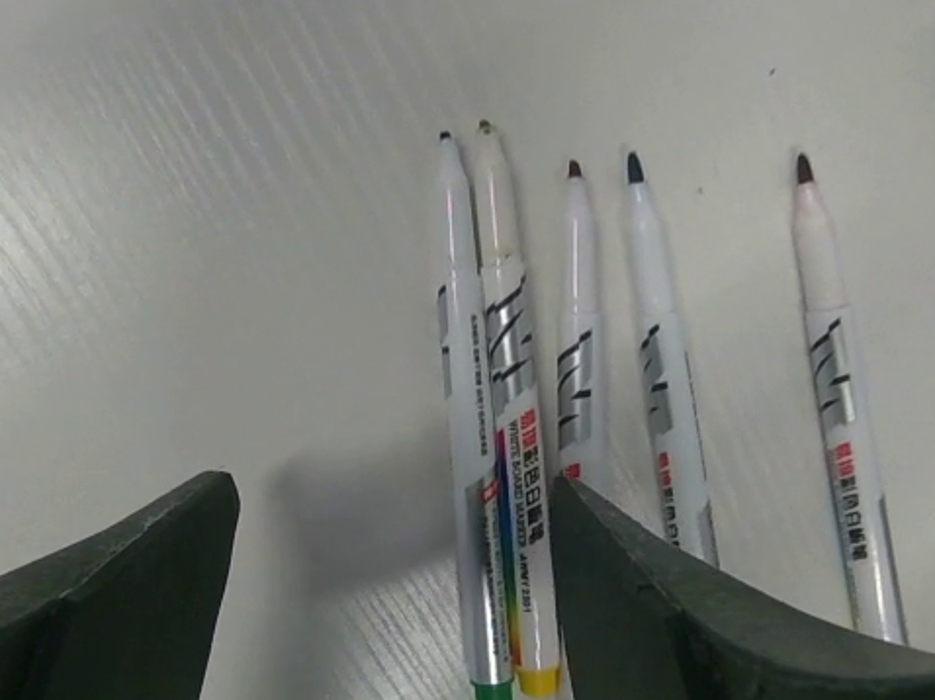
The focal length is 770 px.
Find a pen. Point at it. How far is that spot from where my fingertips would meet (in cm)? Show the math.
Where the fingertips would meet: at (426, 497), depth ~ 14.9 cm
Pen: at (838, 366), depth ~ 17.9 cm
Ahead = object depth - fingertip depth = 17.9 - 14.9 = 3.0 cm
Right of the fingertips ~ 9.7 cm
Down from the fingertips ~ -2.7 cm
Distance = sqrt(ahead**2 + right**2 + down**2) = sqrt(3.0**2 + 9.7**2 + (-2.7)**2) = 10.5 cm
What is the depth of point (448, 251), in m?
0.169
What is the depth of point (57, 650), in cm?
7.8
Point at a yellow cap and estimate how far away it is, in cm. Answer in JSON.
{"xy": [542, 683], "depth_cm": 17.7}
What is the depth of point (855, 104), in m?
0.177
